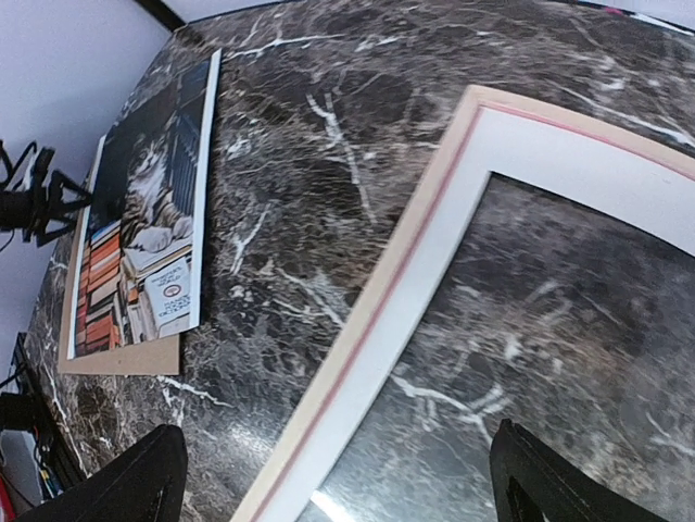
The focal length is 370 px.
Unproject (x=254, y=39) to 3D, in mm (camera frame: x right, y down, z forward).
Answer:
(-112, -301, 436)

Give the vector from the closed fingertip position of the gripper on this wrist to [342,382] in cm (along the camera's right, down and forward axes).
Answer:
(0.3, 2.8, 14.4)

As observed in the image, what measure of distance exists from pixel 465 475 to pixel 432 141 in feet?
0.782

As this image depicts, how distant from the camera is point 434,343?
23.1 cm

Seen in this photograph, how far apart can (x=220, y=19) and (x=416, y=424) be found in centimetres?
63.8

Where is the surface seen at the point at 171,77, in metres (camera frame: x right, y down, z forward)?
(-0.272, -0.300, 0.517)

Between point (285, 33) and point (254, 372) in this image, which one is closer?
point (254, 372)

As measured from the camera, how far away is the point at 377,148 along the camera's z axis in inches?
11.54

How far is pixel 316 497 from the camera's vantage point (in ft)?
0.757

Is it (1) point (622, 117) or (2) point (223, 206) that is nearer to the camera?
(1) point (622, 117)

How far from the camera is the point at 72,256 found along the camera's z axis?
493 millimetres

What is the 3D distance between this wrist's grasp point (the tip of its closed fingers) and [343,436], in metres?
0.153

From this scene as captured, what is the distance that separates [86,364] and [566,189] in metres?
0.544

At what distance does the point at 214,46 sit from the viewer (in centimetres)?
48.3

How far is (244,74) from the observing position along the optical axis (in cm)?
41.5

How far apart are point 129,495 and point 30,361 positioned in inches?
27.11

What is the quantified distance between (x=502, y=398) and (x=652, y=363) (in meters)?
0.100

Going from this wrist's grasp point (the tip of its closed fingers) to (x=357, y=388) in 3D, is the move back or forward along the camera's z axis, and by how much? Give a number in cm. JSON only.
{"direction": "forward", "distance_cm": 14.0}

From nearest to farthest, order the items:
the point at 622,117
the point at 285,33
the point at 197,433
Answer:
the point at 622,117 < the point at 197,433 < the point at 285,33

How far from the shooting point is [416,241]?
23.8 cm

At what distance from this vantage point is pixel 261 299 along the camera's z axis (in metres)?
0.301

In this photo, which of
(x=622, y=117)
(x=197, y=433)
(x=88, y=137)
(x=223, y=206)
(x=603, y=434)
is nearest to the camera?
(x=603, y=434)

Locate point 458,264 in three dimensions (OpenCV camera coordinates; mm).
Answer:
(80, 2, 238)

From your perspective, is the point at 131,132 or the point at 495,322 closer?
the point at 495,322

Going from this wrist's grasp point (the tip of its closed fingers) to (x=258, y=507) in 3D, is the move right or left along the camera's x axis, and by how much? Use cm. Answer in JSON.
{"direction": "left", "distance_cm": 5.9}

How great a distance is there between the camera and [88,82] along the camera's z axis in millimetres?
544

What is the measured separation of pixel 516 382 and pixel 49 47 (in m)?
0.822
